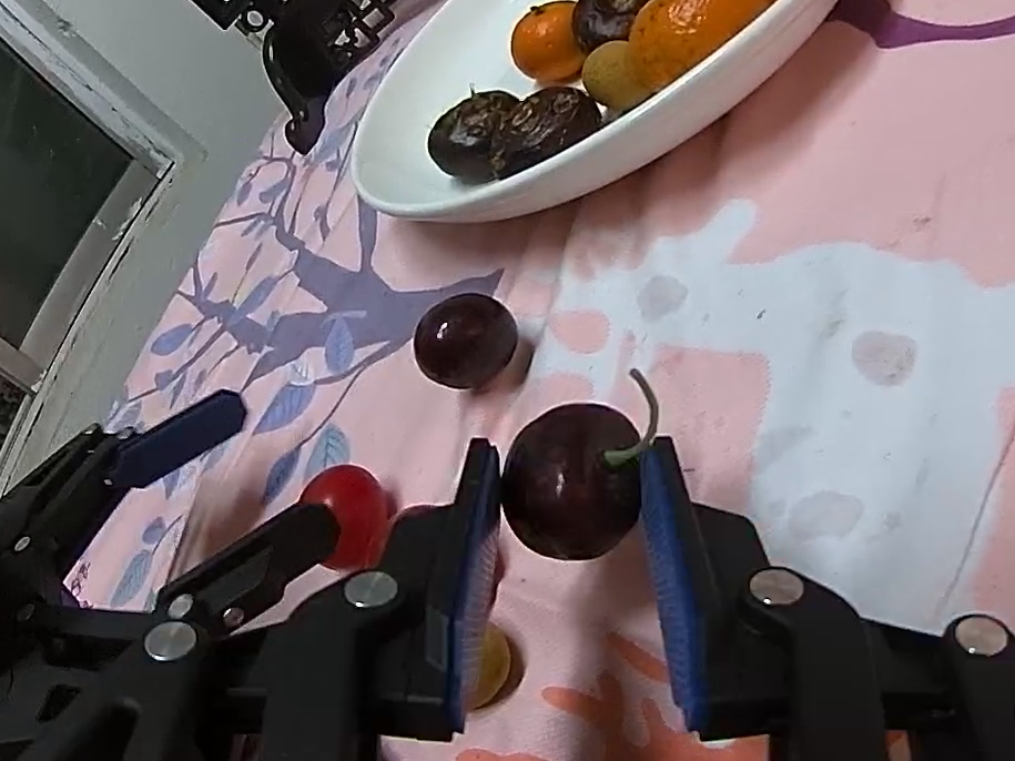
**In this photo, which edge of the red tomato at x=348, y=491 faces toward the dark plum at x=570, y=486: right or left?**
right

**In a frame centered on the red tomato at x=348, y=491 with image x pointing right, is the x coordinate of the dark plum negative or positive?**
positive

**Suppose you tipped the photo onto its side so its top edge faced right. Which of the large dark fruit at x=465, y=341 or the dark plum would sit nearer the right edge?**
the large dark fruit

